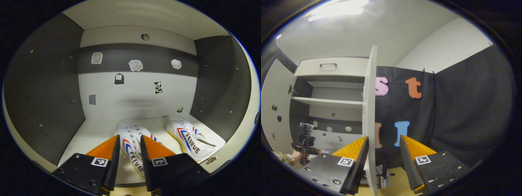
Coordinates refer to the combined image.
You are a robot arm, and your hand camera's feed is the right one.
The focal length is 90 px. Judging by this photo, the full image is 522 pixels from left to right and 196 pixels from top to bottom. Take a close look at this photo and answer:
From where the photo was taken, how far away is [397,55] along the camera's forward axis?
204.0 cm

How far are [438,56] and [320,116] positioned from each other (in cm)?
176.5

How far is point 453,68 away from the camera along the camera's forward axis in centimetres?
73.7

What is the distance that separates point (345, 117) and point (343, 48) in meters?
1.865

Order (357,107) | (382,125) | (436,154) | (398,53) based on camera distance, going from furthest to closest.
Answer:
(398,53), (382,125), (357,107), (436,154)

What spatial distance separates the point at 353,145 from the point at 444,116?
820mm

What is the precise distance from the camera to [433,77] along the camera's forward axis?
1036 millimetres

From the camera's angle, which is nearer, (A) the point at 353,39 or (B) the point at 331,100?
(B) the point at 331,100

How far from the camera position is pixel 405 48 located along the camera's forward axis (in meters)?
1.801

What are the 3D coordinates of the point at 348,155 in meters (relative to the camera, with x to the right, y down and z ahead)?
(-0.050, 0.078, 0.074)

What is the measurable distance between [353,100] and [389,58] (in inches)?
76.64

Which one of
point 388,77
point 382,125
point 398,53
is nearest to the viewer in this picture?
point 382,125

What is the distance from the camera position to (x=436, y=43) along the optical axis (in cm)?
117.5

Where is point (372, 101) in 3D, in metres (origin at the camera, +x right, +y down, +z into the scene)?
(-0.036, 0.007, 0.163)

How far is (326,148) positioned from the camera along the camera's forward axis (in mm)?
451

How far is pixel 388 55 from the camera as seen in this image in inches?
80.59

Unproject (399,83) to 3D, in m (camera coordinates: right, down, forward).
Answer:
(0.085, -0.181, 0.928)

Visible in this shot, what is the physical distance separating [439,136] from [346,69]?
94.5 cm

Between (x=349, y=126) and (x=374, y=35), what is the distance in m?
1.837

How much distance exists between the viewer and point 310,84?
48.3cm

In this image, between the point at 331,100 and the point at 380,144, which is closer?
the point at 331,100

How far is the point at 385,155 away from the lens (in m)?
0.640

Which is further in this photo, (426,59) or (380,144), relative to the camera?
(426,59)
